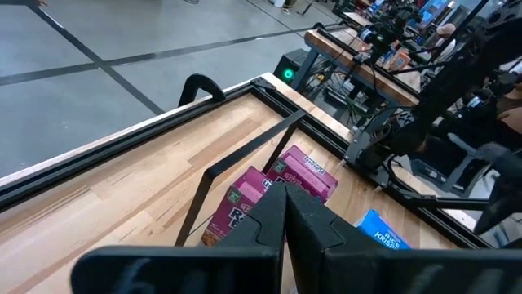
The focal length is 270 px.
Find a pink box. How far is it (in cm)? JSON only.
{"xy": [294, 168], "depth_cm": 30.7}
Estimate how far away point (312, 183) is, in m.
0.30
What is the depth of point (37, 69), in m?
1.70
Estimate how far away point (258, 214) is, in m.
0.07
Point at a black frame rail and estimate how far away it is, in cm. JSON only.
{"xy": [24, 188], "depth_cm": 31.7}
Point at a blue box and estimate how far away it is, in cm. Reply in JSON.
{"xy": [372, 224], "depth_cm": 29.4}
